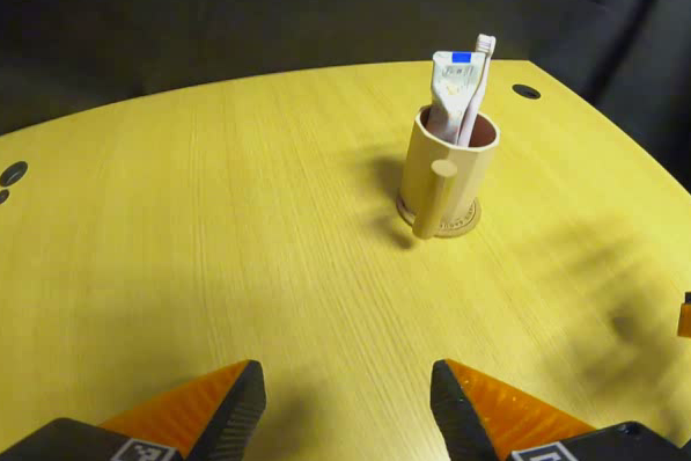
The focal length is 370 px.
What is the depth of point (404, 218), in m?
0.38
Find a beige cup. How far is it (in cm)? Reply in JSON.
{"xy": [434, 195], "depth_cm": 29.9}
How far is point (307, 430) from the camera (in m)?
0.22
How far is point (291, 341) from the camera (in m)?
0.28
